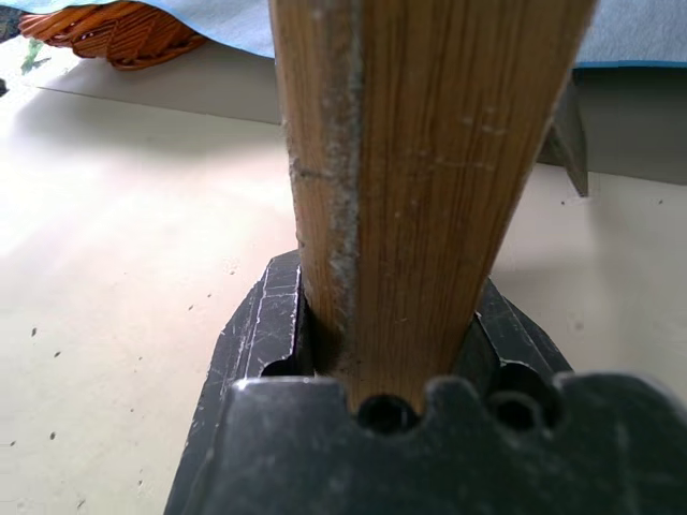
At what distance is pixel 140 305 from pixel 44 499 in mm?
73

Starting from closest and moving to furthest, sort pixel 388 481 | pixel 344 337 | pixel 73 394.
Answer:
pixel 388 481, pixel 344 337, pixel 73 394

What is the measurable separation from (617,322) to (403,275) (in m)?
0.09

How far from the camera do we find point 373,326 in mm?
69

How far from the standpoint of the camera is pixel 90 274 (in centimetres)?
20.1

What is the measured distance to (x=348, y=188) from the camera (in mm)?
61

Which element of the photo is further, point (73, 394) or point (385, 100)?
point (73, 394)

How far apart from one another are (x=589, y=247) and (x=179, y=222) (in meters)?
0.17

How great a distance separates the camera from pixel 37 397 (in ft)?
0.54

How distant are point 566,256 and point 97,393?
170mm

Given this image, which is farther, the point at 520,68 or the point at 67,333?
the point at 67,333

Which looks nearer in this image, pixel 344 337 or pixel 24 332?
pixel 344 337

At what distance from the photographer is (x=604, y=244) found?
129 mm

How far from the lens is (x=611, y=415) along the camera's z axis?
2.06 inches

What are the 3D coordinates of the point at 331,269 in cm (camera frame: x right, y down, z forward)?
(-0.1, 0.2, 6.3)

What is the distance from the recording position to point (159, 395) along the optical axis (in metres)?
0.15

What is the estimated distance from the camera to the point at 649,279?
118 mm

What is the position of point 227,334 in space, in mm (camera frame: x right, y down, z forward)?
(-18, 13, 70)

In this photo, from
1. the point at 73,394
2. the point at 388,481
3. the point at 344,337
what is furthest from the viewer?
the point at 73,394

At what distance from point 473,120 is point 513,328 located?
0.04m

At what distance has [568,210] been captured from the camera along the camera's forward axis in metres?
0.14

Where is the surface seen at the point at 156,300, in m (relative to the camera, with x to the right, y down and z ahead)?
(-0.077, 0.018, 0.178)

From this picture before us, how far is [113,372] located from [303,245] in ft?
0.44
